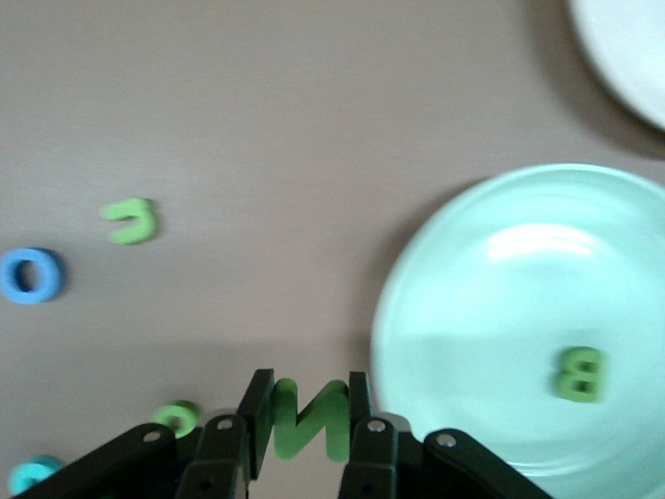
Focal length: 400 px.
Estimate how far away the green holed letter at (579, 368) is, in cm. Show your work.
Real size: about 3.1 cm
Opposite edges: (576, 401), (581, 348)
Size in the image = sqrt((581 - 576)^2 + (401 - 348)^2) = 53 px
Depth = focal length * real size / size in the image = 400 * 3.1 / 53 = 23.4 cm
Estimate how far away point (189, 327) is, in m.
0.23
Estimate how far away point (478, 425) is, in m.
0.23
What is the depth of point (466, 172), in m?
0.23
